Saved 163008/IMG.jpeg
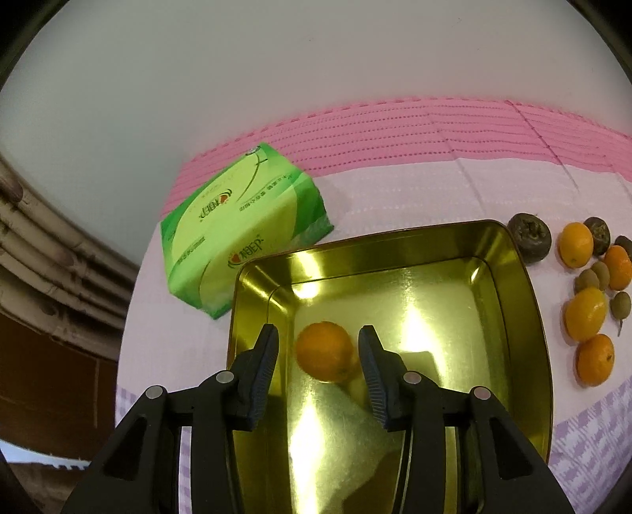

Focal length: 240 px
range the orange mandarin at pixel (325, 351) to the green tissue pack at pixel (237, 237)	0.093 m
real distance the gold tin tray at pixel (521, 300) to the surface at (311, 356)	0.129 m
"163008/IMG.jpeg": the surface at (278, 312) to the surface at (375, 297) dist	0.074 m
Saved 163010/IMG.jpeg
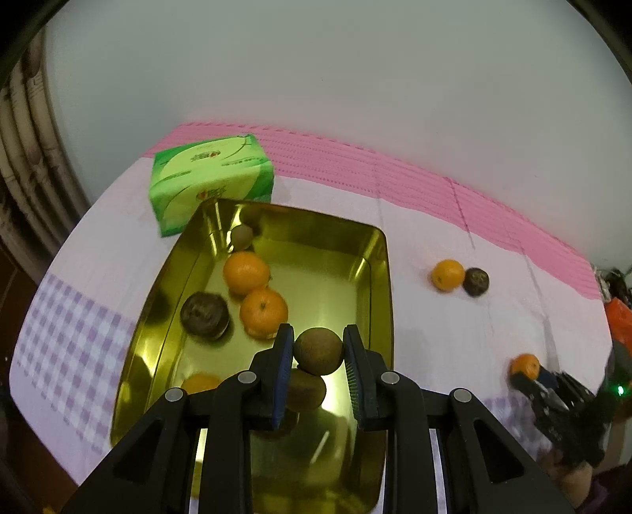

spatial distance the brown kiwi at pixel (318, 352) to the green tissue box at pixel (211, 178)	0.196 m
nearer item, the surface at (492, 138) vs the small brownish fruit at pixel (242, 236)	the small brownish fruit at pixel (242, 236)
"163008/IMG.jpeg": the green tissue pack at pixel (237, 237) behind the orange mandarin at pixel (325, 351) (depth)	0.026 m
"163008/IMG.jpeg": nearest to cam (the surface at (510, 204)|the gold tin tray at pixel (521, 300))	the gold tin tray at pixel (521, 300)
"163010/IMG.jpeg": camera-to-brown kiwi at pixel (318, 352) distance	0.105 m
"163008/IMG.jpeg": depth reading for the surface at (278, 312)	0.183 m
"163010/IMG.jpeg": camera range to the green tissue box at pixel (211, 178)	0.212 m
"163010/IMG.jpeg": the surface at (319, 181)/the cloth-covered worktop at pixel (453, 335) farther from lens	the surface at (319, 181)
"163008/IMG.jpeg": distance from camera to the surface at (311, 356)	0.135 m
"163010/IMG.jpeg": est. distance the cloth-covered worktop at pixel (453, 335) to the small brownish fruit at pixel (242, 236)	0.241 m
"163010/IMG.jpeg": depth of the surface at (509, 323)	0.244 m
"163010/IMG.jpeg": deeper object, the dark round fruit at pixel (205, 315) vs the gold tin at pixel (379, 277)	the gold tin
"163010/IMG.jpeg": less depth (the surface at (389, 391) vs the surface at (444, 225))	the surface at (389, 391)
